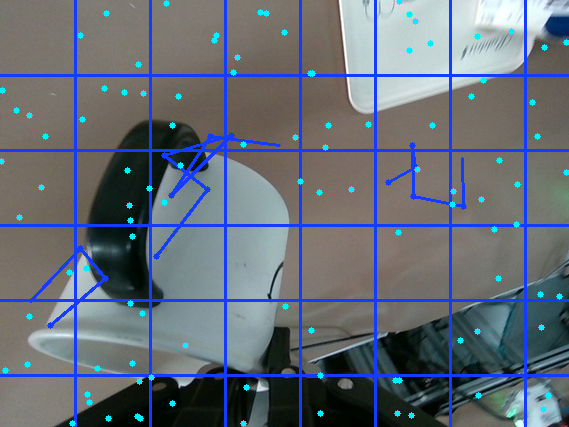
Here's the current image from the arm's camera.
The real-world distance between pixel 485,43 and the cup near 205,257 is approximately 579 millimetres.
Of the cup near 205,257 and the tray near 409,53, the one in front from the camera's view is the cup.
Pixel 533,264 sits 859 millimetres from the camera.
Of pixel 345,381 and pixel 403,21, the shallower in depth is pixel 345,381.
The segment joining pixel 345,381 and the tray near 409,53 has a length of 507 millimetres.
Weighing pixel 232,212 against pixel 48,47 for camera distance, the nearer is pixel 232,212.
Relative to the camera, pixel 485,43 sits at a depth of 514 millimetres.
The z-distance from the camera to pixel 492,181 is 672 millimetres.
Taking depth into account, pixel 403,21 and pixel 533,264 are 718 millimetres apart.
